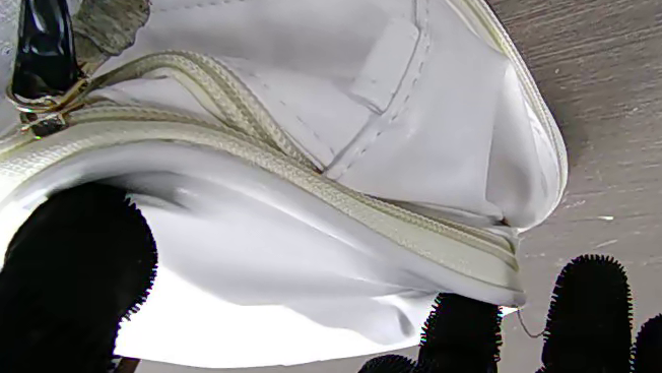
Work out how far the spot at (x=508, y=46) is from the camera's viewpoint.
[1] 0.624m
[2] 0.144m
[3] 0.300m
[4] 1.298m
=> 2
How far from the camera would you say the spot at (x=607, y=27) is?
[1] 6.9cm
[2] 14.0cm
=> 2
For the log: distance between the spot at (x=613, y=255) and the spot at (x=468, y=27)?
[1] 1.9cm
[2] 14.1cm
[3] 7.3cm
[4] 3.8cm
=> 2
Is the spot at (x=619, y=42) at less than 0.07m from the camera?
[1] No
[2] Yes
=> 1
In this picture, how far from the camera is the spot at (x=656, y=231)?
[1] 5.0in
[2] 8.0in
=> 2
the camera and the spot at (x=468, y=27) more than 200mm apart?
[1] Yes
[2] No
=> 2
